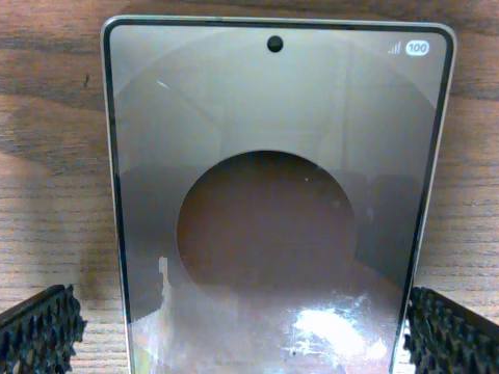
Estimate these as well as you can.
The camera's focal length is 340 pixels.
distance left right from fingers to the phone at column 277, row 208 in millimeters? Right: 8mm
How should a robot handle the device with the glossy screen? Grip it gently by its side edges and avoid pressing on the screen.
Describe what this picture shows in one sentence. A phone-like device with a glossy screen lies on a wood-grain surface, with dark textured gripper fingertips at either side.
From what the wrist cam shows, up or down to be dead-on the phone at column 277, row 208? Up
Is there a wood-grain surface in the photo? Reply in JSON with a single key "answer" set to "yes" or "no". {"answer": "yes"}
